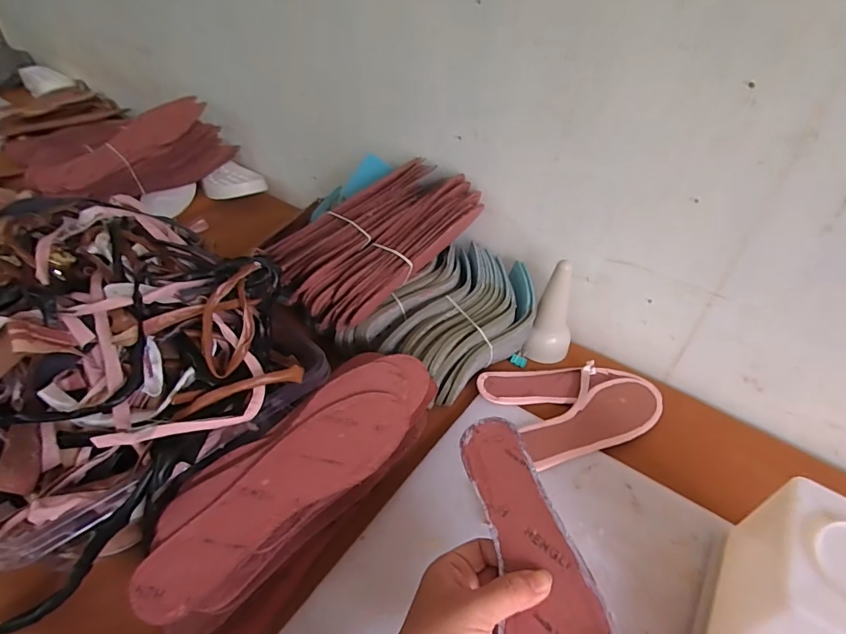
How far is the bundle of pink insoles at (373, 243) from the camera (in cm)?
56.9
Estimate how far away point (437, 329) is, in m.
0.52
